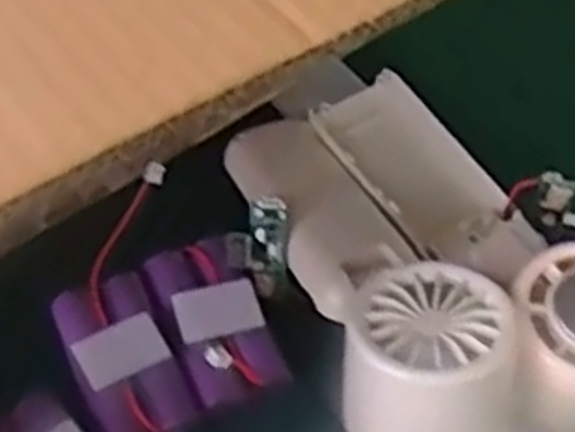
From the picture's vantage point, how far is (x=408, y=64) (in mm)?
583

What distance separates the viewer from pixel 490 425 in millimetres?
347

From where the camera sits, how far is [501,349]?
0.33 m

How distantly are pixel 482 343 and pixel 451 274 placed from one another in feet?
0.09

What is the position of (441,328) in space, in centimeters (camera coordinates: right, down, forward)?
(4.9, 3.6, 33.7)

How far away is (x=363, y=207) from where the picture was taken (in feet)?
1.32

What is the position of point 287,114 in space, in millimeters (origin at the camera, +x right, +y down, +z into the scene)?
(0, -42, 443)

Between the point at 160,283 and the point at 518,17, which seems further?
the point at 518,17

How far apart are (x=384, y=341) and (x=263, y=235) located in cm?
7.8

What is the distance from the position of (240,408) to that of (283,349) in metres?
0.03

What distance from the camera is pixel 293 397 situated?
0.37 m

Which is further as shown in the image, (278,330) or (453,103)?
(453,103)

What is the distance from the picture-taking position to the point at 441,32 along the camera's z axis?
581 mm

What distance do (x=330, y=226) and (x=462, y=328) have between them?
77 millimetres

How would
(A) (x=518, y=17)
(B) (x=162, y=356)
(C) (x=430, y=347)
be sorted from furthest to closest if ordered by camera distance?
(A) (x=518, y=17), (B) (x=162, y=356), (C) (x=430, y=347)

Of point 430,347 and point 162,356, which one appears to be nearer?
point 430,347

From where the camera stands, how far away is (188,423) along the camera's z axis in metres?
0.36

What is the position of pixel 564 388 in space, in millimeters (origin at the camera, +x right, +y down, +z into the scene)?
(91, 57, 349)

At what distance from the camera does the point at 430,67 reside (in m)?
0.59

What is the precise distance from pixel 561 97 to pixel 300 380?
0.30 meters

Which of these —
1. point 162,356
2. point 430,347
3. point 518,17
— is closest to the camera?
point 430,347

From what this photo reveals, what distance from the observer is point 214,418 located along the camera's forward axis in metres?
0.36

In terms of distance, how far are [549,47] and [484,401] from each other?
1.003ft
